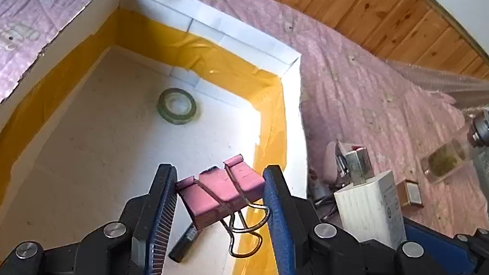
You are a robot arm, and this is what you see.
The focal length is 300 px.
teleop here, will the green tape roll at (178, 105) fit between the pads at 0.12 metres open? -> Yes
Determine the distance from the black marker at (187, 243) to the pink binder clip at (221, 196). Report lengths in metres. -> 0.179 metres
